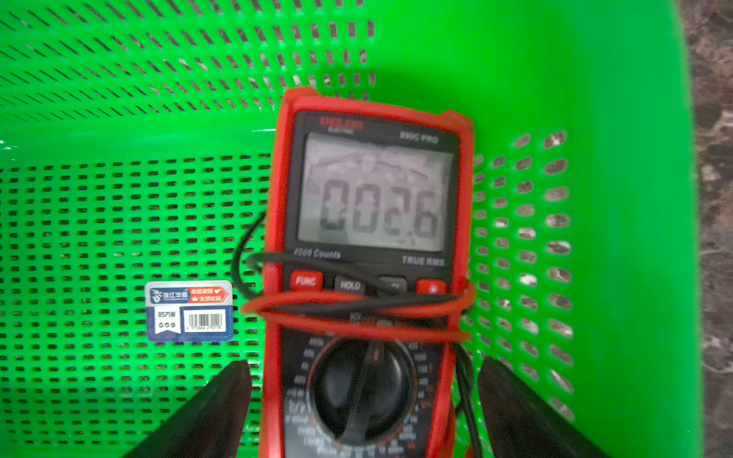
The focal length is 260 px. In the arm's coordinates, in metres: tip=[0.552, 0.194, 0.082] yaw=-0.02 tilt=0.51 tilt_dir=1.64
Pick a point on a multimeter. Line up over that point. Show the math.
Multimeter: pixel (368, 197)
Where the gripper would land: (365, 376)
Gap right in the image ≈ 0.001 m
Gap up in the image ≈ 0.061 m
Image right, in the arm's axes = (cos(yaw), sin(yaw)) = (cos(-0.02), sin(-0.02)) = (1.000, -0.020)
Image up, in the arm's axes = (-sin(yaw), cos(yaw)) = (0.020, 1.000)
Move = gap right * image right + gap up * image up = 0.001 * (1.000, -0.020) + 0.061 * (0.020, 1.000) = (0.002, 0.061) m
Goal = tip + move = (0.552, 0.194) + (0.002, 0.061) = (0.554, 0.255) m
Length of the move = sqrt(0.002^2 + 0.061^2) = 0.061 m
Already lined up (within 0.02 m)? 0.061 >= 0.02, so no
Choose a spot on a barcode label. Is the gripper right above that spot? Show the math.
Barcode label: pixel (189, 316)
Where the gripper would land: (365, 376)
Gap right in the image ≈ -0.109 m
Gap up in the image ≈ 0.004 m
Image right, in the arm's axes = (cos(yaw), sin(yaw)) = (cos(-0.02), sin(-0.02)) = (1.000, -0.020)
Image up, in the arm's axes = (-sin(yaw), cos(yaw)) = (0.020, 1.000)
Move = gap right * image right + gap up * image up = -0.109 * (1.000, -0.020) + 0.004 * (0.020, 1.000) = (-0.109, 0.006) m
Goal = tip + move = (0.552, 0.194) + (-0.109, 0.006) = (0.443, 0.200) m
Length of the move = sqrt((-0.109)^2 + 0.006^2) = 0.109 m
Lined up (within 0.02 m)? 0.109 >= 0.02, so no
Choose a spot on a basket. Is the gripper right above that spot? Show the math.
Basket: pixel (635, 197)
Where the gripper would land: (365, 376)
Gap right in the image ≈ 0.064 m
Gap up in the image ≈ 0.056 m
Image right, in the arm's axes = (cos(yaw), sin(yaw)) = (cos(-0.02), sin(-0.02)) = (1.000, -0.020)
Image up, in the arm's axes = (-sin(yaw), cos(yaw)) = (0.020, 1.000)
Move = gap right * image right + gap up * image up = 0.064 * (1.000, -0.020) + 0.056 * (0.020, 1.000) = (0.065, 0.055) m
Goal = tip + move = (0.552, 0.194) + (0.065, 0.055) = (0.617, 0.249) m
Length of the move = sqrt(0.065^2 + 0.055^2) = 0.085 m
Lined up (within 0.02 m)? 0.085 >= 0.02, so no
